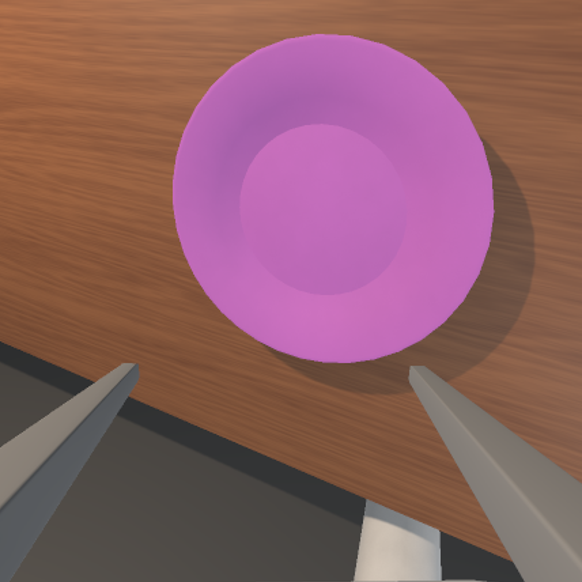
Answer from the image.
(1) How far is the plate at column 333, row 199 away from the surface at column 531, row 95? Tell me briefly.
Solution: Roughly 0.124 m.
(2) How far into the scene is the plate at column 333, row 199, counting from the camera? Tell me briefly.
Solution: Roughly 0.234 m from the viewpoint.
(3) Less than 0.1 m between the lens and the surface at column 223, row 204? Write 1 for yes and 0 for no.
Solution: 0
(4) Tell me the distance from the viewpoint to the surface at column 6, row 335. Answer in a sentence.
Solution: That's 0.461 m.
(5) The surface at column 78, row 579 — depth? Tell me briefly.
Solution: Depth: 0.477 m.
(6) Depth estimate for the surface at column 75, row 38, please. Tell me briefly.
Solution: Roughly 0.256 m from the viewpoint.
(7) Tell me if the surface at column 531, row 95 is farther away than the surface at column 267, row 401. Write 1 for yes and 0 for no.
Solution: 0
(8) How much distance lies between the surface at column 182, row 49 and the surface at column 267, row 401, point to point? Tell me briefly.
Solution: Around 0.305 m, point to point.
